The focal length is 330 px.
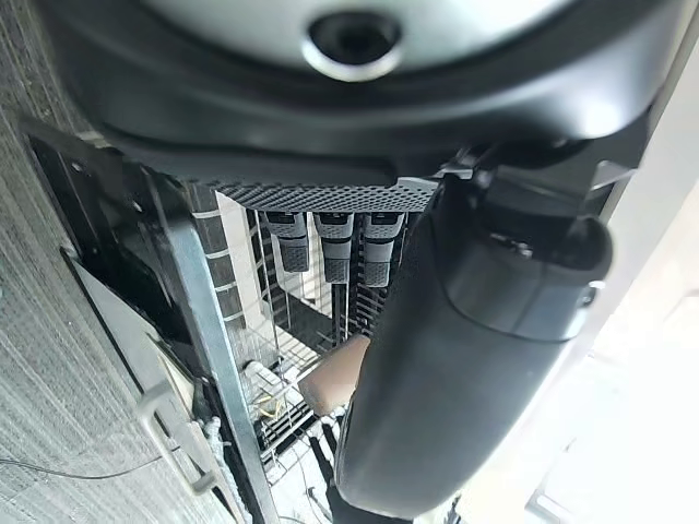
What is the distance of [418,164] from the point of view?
0.062m

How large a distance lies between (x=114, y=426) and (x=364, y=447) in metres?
1.105

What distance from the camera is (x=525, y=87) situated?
46mm

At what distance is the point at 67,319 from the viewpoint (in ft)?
2.278

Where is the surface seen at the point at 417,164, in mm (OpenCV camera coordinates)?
(10, -20, 61)

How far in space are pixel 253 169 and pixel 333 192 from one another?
0.145ft

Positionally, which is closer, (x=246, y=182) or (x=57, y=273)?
(x=246, y=182)

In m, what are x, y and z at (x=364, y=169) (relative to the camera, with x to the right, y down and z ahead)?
(0.000, -0.019, 0.061)

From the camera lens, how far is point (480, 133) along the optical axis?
5.3cm

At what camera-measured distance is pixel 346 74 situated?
0.155ft

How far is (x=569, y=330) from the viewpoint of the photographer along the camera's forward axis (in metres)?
0.060

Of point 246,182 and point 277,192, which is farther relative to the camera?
point 277,192

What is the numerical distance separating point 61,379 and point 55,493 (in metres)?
0.360

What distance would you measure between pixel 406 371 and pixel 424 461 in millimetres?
28

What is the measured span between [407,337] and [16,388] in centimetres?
96.9

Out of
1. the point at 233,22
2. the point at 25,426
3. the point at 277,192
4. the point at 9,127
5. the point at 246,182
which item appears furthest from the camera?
the point at 25,426

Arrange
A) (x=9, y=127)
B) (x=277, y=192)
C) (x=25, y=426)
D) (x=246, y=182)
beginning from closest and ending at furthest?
1. (x=246, y=182)
2. (x=277, y=192)
3. (x=9, y=127)
4. (x=25, y=426)

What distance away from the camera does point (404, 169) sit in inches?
2.48

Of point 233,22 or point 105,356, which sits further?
point 105,356

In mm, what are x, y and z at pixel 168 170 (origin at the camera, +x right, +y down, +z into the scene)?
(-35, -19, 60)

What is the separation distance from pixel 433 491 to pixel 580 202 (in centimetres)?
7.9

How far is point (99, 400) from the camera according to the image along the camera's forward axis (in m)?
0.824

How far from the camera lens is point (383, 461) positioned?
0.281ft
